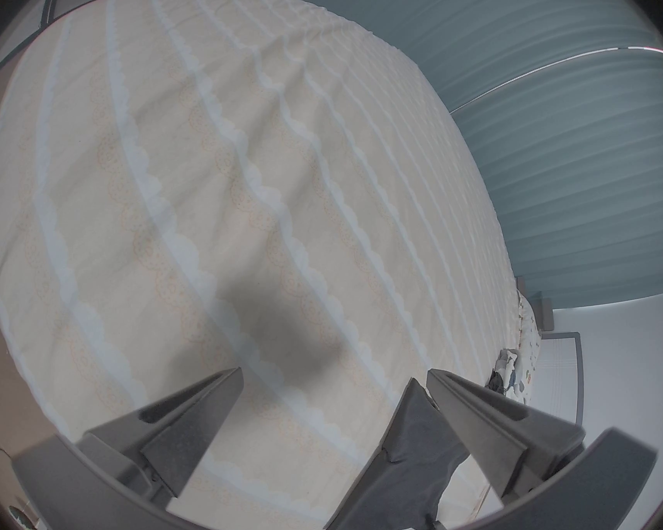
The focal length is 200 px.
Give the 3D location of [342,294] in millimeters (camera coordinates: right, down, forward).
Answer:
(10, 27, 184)

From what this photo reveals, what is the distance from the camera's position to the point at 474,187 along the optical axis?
0.66 metres

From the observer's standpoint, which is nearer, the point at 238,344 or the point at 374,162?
the point at 238,344

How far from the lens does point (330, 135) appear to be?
21.3 cm

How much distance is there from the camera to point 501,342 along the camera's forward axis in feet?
1.88

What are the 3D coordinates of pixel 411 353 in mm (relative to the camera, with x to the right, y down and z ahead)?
(103, 112, 232)

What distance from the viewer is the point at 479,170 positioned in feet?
3.63

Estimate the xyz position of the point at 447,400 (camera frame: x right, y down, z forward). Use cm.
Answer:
(5.0, 5.7, 6.6)

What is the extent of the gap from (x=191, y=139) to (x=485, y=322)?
26.59 inches

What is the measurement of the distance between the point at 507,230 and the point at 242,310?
1718 mm

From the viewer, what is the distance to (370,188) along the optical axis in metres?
0.24

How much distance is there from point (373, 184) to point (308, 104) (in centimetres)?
12.7

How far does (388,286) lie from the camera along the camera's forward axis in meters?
0.23

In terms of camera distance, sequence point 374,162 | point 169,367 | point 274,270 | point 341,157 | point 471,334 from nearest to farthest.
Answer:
1. point 169,367
2. point 274,270
3. point 341,157
4. point 374,162
5. point 471,334

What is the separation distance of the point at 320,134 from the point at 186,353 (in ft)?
0.78

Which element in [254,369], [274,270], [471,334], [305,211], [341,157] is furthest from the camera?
[471,334]

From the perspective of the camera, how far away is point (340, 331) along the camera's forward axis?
175 millimetres

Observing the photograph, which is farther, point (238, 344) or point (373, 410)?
point (373, 410)

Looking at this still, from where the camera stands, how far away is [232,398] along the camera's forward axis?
2.96 inches

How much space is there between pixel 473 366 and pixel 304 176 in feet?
1.64

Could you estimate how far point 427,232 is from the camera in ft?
1.00

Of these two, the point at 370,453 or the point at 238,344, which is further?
the point at 370,453

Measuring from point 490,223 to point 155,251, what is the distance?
103.3cm
